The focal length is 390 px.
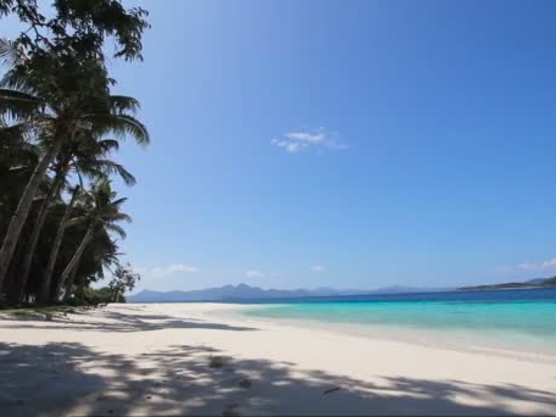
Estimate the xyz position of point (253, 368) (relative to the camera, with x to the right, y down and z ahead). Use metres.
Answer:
(-0.28, 1.78, 4.29)

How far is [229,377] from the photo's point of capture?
3757 mm

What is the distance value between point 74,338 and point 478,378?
20.5ft

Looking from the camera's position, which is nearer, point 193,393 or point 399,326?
point 193,393

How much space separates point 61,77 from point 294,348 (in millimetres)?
5482

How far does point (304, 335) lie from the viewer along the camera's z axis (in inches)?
400

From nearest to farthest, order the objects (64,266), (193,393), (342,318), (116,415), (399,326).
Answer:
1. (116,415)
2. (193,393)
3. (399,326)
4. (342,318)
5. (64,266)

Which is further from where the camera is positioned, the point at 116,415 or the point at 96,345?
the point at 96,345

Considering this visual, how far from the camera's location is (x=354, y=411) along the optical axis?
2668 mm

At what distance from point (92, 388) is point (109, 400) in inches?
17.0

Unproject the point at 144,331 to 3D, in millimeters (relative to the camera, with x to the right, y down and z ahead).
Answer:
(-3214, 2955, 9310)

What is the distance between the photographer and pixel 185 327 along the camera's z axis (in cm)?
1142

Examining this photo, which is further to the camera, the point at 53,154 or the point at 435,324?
the point at 435,324

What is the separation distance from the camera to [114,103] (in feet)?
46.9

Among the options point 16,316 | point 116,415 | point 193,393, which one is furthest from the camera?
point 16,316

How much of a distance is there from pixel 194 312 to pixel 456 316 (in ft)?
62.2

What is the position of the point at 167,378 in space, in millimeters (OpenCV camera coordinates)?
(-1040, 1606, 3645)

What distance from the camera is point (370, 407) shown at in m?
2.77

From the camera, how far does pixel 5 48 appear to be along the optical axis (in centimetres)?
1003

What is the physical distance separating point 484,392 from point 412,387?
613 mm

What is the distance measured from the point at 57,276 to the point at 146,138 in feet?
63.9

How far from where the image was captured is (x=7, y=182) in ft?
52.9

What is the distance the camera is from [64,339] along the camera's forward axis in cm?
645
